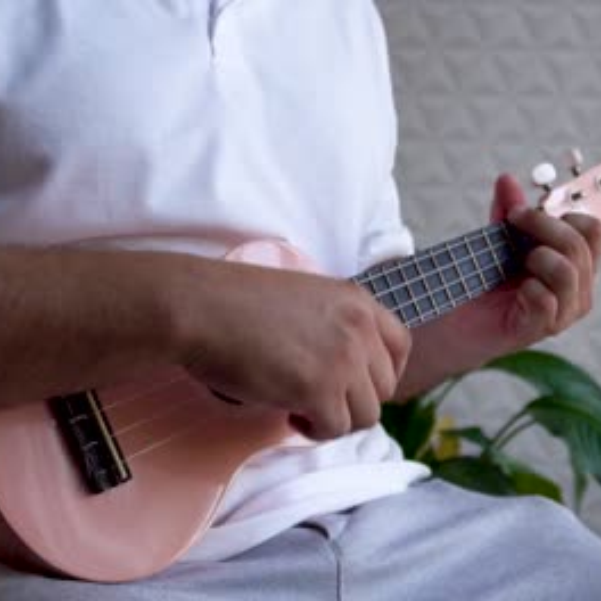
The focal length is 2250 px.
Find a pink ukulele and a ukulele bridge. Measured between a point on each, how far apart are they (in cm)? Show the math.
Pink ukulele: at (183, 431), depth ≈ 158.1 cm
Ukulele bridge: at (89, 440), depth ≈ 152.8 cm
Gap in the image plane ≈ 5.8 cm
Depth gap = 158.1 - 152.8 = 5.3 cm
Straight-line distance = √(gap in the image plane² + depth gap²) = √(5.8² + 5.3²) = 7.9 cm
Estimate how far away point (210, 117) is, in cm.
161.6
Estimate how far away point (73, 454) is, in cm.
152.1
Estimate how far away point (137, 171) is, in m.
1.56
